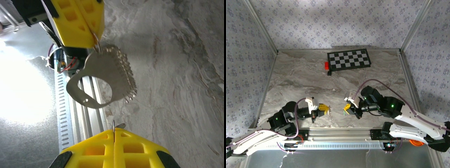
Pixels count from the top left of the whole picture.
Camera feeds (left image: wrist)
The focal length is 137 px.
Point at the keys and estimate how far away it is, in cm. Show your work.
Pixel: (112, 66)
Edges: (66, 86), (130, 69)
Size in the image = √((130 − 66)² + (86 − 69)²) = 66 px
Physical size ≈ 7.9 cm
Distance = focal length × physical size / size in the image = 137 × 7.9 / 66 = 16.4 cm
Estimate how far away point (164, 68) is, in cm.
37.3
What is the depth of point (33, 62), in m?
0.483
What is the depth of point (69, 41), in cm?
13.3
